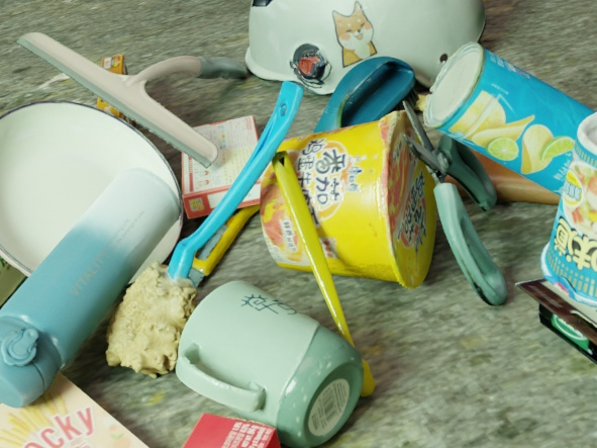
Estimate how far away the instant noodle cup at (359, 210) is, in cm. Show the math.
Edge pixels: (259, 205), (437, 206)
Physical span across the line of sight ≈ 14.1 cm
Apparent span = √((437 - 259)² + (206 - 205)²) = 178 px
Focal length ≈ 930 px
Depth = focal length × physical span / apparent span = 930 × 14.1 / 178 = 73.7 cm
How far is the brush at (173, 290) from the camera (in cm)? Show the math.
Edge pixels: (287, 81), (144, 374)
Physical span across the line of sight ≈ 24.2 cm
Apparent span = √((287 - 144)² + (374 - 81)²) = 326 px
Depth = focal length × physical span / apparent span = 930 × 24.2 / 326 = 69.0 cm
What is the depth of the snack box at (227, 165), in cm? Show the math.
Edge pixels: (205, 124), (205, 216)
Physical span across the line of sight ≈ 8.8 cm
Apparent span = 216 - 124 = 92 px
Depth = focal length × physical span / apparent span = 930 × 8.8 / 92 = 89.0 cm
